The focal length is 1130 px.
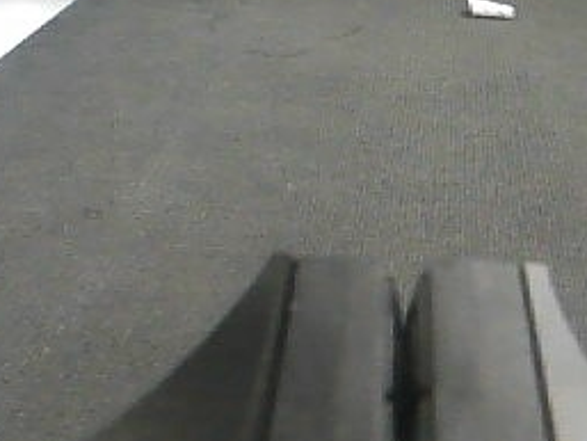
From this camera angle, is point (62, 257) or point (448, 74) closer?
point (62, 257)

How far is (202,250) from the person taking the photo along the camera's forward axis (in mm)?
465

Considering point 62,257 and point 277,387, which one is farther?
point 62,257

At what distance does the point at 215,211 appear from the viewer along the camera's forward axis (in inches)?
19.57

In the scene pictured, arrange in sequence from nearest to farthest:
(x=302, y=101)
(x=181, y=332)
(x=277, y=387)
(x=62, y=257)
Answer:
(x=277, y=387), (x=181, y=332), (x=62, y=257), (x=302, y=101)

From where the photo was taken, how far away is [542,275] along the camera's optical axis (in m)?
0.11

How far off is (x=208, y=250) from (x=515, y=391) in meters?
0.38

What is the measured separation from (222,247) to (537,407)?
37.9 cm

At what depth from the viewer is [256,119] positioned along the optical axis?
23.67 inches

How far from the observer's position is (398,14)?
78.7cm

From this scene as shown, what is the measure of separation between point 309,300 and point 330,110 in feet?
1.68

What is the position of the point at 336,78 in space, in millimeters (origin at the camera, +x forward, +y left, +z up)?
(662, -25, 83)

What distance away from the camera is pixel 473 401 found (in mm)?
92

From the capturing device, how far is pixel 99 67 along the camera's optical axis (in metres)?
0.68

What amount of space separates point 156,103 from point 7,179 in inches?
4.68

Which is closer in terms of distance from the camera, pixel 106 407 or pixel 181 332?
pixel 106 407

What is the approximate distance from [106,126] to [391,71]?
0.18 metres

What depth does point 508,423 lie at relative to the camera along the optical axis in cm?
9.0

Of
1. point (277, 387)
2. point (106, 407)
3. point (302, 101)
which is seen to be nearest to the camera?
point (277, 387)

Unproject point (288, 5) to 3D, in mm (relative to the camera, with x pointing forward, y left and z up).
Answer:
(801, 4, 154)

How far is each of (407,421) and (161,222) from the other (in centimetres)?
40.2

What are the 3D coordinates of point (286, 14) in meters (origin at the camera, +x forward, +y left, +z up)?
(0.783, 0.005, 0.144)

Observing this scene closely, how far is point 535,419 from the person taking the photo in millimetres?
91
